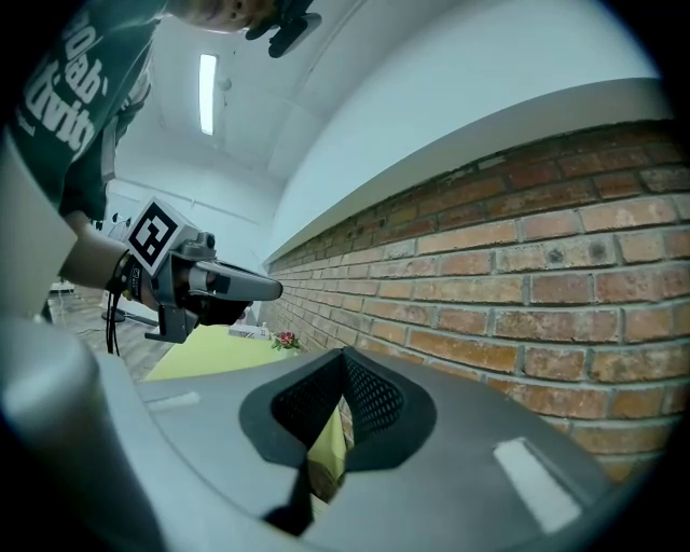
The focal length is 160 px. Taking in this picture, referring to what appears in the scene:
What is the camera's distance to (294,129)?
176.3 centimetres

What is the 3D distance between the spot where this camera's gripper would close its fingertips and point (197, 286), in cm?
16.7

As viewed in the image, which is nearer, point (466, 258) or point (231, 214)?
point (466, 258)

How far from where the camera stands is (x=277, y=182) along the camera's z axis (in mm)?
2916

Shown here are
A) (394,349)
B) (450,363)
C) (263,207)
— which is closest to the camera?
(450,363)

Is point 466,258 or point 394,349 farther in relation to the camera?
point 394,349

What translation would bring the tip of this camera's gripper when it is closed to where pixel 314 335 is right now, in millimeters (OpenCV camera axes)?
(-143, 264, 637)

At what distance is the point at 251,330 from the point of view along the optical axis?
91.6 centimetres

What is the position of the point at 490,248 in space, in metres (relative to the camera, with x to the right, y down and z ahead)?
(0.288, -0.043, 0.261)

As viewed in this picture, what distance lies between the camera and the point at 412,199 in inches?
18.24

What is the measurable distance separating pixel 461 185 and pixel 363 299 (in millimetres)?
436

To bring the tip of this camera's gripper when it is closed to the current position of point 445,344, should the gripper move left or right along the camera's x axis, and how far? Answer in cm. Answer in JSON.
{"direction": "right", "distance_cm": 21.4}

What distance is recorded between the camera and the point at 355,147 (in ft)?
1.918

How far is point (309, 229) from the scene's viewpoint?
2.850 ft

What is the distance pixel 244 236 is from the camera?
256.0cm

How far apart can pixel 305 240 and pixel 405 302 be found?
2.914 feet

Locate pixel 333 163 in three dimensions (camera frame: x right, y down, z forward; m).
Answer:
(-0.061, -0.554, 0.759)

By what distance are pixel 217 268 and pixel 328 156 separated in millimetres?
1021

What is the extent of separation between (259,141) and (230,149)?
68.2 centimetres

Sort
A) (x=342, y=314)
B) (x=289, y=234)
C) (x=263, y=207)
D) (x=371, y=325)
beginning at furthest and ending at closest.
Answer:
(x=263, y=207)
(x=289, y=234)
(x=342, y=314)
(x=371, y=325)

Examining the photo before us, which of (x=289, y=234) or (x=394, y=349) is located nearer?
(x=394, y=349)

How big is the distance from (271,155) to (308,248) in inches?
92.60

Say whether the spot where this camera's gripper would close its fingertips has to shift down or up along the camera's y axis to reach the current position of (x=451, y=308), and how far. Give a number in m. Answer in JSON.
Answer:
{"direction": "down", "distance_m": 0.029}

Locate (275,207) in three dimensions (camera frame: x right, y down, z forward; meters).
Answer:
(-1.346, -1.199, 2.883)

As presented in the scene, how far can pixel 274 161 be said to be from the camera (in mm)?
2401

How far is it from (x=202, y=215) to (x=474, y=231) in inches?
134.11

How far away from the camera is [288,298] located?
123.8cm
